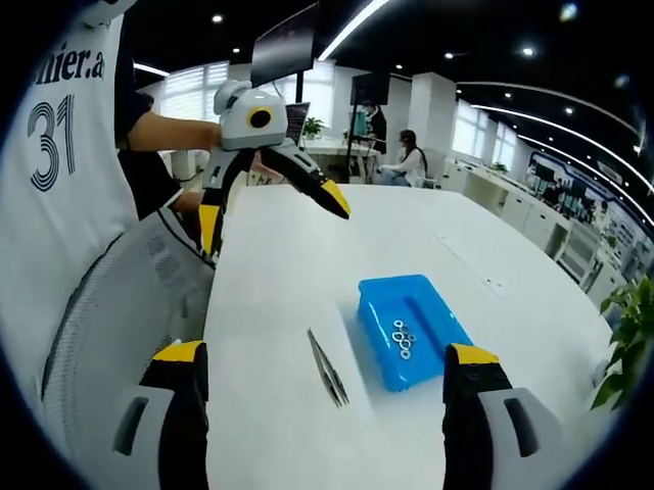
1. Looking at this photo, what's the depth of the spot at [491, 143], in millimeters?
4172 mm
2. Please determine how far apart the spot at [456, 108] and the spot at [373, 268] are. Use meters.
5.501 m
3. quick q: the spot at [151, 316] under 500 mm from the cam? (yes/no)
yes
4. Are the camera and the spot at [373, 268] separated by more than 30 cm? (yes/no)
yes
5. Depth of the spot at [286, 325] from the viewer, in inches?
11.9 in
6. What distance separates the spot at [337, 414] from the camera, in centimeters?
19.6 cm
